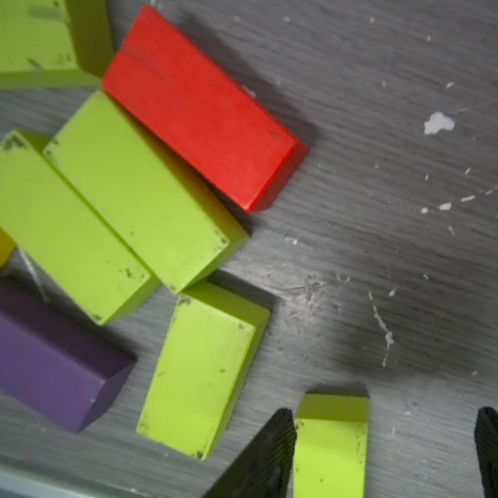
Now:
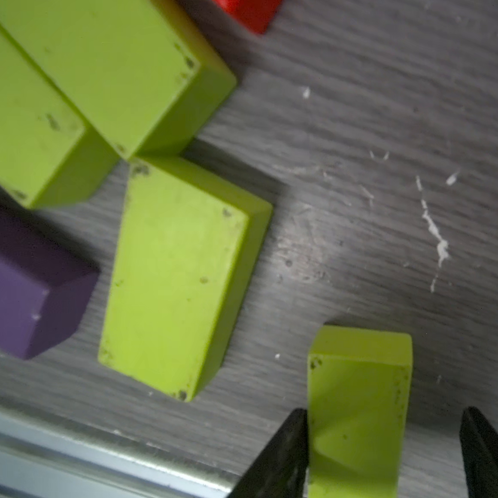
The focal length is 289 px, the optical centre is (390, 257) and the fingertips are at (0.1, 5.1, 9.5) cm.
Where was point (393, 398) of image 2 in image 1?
[355, 448]
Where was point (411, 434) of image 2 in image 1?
[374, 476]
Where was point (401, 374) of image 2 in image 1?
[360, 429]
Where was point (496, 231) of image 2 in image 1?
[424, 325]
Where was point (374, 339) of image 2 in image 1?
[342, 402]
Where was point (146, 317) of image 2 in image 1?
[178, 397]
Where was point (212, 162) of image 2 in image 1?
[229, 284]
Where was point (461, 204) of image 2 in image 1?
[400, 308]
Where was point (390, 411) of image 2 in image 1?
[353, 458]
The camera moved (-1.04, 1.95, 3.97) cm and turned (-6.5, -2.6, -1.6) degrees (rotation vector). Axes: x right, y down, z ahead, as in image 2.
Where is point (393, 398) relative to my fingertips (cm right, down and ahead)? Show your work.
Same point in image 1: (355, 448)
Lens distortion: small
Without the rotation = (355, 448) rotated by (6.5, 2.6, 1.6) degrees = (366, 402)
Disparity in x = 366 - 393 = -27 px
Pixels from centre = 366 - 390 = -24 px
Depth = (focal length · move right - pixels from centre · move ahead) / disparity = (289 · (-1.04) - (-24) · 3.97) / (-27) = (-300.56 - (-95.28)) / (-27) = -205.28 / (-27) = 7.6 cm
Right of the camera ≈ 0.1 cm
Down from the camera ≈ 3.5 cm
From the fingertips = (right, down, depth) - fingertips = (0.1, 3.5, 7.6) - (0.1, 5.1, 9.5) = (0.0, -1.6, -1.9) cm
Between the fingers? no
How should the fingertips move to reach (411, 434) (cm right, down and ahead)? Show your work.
Same point in image 1: (374, 476)
Lens distortion: small
Without the rotation = (374, 476) rotated by (6.5, 2.6, 1.6) degrees = (383, 428)
Disparity in x = 383 - 411 = -28 px
Pixels from centre = 383 - 390 = -7 px
Depth = (focal length · move right - pixels from centre · move ahead) / disparity = (289 · (-1.04) - (-7) · 3.97) / (-28) = (-300.56 - (-27.79)) / (-28) = -272.77 / (-28) = 9.7 cm
Right of the camera ≈ 0.7 cm
Down from the camera ≈ 5.6 cm
From the fingertips = (right, down, depth) - fingertips = (0.7, 5.6, 9.7) - (0.1, 5.1, 9.5) = (0.6, 0.5, 0.2) cm
Between the fingers? yes
